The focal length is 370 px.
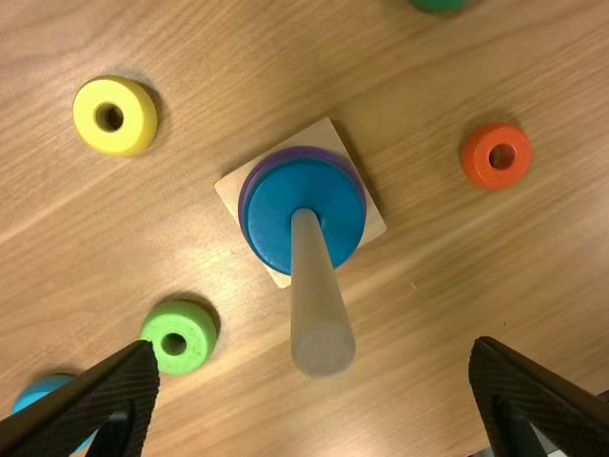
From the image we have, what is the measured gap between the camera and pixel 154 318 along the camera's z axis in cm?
25.6

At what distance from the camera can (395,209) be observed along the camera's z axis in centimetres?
26.3

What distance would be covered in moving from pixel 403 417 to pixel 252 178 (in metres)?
0.23

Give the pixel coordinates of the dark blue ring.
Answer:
(277, 214)

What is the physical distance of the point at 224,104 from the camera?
24.1 cm

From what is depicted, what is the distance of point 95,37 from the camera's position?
0.749ft

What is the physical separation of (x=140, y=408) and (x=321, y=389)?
24.5 centimetres

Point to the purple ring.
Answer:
(303, 151)

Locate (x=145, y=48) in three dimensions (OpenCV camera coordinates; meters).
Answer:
(-0.102, -0.112, 0.231)

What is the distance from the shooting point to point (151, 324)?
0.26m

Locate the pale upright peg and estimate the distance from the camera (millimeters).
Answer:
[319,287], 109 millimeters

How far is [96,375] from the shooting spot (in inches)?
2.70

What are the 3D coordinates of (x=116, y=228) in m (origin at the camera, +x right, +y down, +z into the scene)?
(-0.134, 0.002, 0.259)

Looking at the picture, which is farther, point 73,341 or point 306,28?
point 73,341

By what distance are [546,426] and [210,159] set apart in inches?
9.08

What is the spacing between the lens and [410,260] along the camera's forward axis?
27.2cm

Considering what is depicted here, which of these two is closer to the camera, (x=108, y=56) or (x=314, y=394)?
(x=108, y=56)

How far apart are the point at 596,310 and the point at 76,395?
0.35m

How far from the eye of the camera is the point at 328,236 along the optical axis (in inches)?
8.06

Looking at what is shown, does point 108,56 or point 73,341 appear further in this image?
point 73,341
